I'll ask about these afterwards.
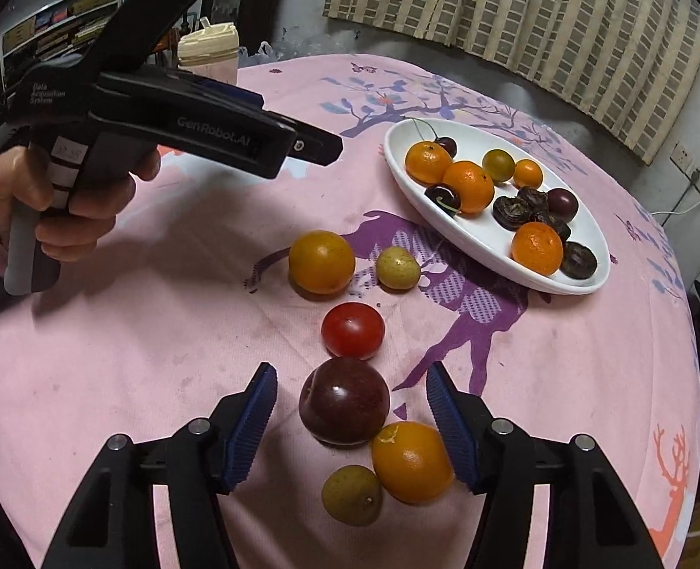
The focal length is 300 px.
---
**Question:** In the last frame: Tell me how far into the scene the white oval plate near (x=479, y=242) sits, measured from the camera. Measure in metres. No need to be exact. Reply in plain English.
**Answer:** 0.17 m or so.

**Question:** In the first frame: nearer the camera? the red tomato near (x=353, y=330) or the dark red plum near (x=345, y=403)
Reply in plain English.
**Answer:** Pretty sure it's the dark red plum.

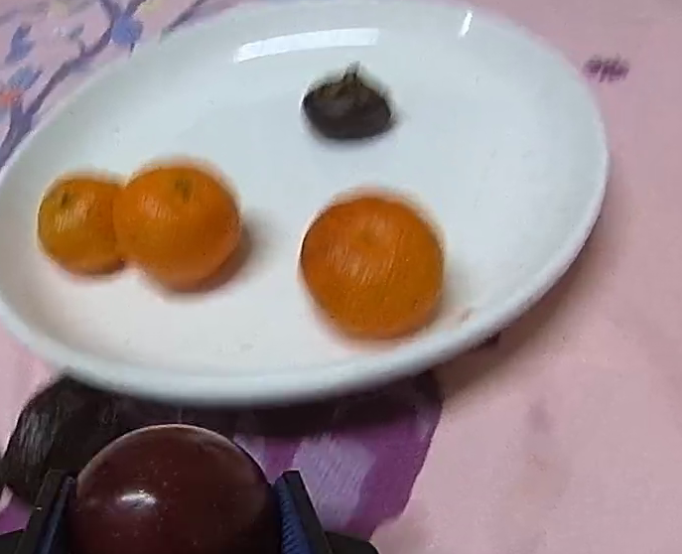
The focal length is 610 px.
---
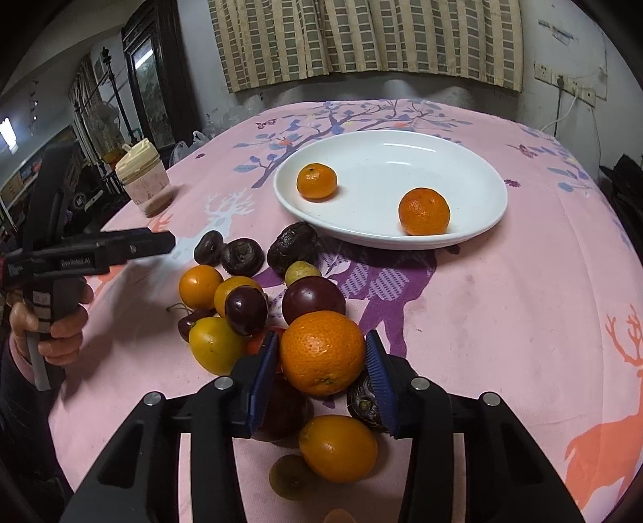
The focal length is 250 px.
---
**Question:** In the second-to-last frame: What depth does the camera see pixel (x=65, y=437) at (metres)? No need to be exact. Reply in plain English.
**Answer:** 0.15 m or so.

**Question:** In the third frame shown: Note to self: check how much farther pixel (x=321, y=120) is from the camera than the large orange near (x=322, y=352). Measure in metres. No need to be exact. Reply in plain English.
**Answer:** Pixel (x=321, y=120) sits 0.38 m further back.

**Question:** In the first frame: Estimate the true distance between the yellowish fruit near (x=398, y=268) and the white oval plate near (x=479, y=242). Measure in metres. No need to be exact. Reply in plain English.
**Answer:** I get 0.05 m.

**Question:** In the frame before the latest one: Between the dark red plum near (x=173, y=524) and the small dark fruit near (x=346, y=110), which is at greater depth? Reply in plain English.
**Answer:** The small dark fruit is deeper.

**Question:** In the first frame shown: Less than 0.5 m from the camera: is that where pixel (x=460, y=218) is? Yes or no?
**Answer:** yes

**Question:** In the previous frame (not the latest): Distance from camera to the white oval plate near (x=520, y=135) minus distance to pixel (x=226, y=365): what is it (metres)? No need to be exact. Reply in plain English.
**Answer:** 0.05 m, approximately.

